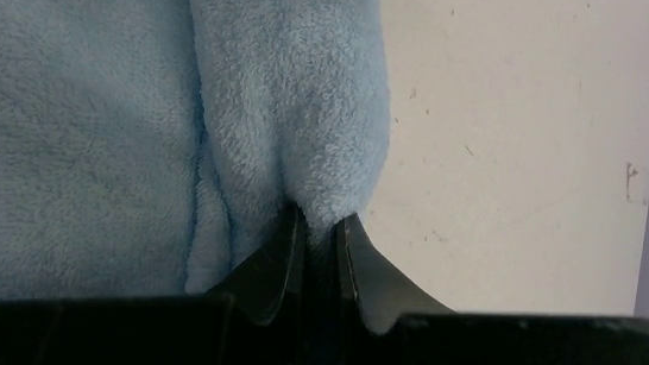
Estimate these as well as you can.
In gripper-forward terms, how far away is the light blue towel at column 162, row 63 from the tips?
0.04 m
How far laterally do the gripper fingers have to travel to be aligned with the light blue towel?
0.05 m left
